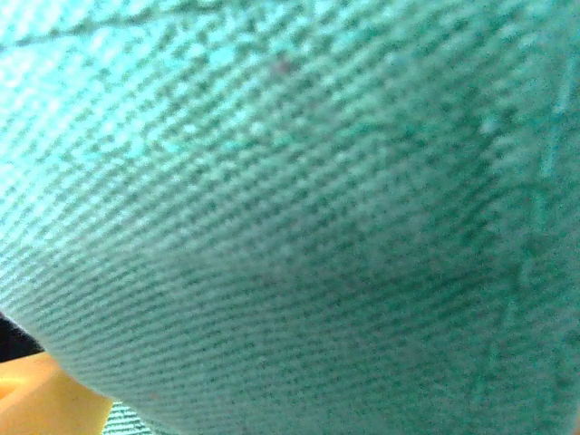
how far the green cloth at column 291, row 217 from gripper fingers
Looks like 2.1 in.
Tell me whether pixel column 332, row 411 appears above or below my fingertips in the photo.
Pixel column 332, row 411 appears below the fingertips in the photo.
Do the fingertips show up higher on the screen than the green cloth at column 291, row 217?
No.
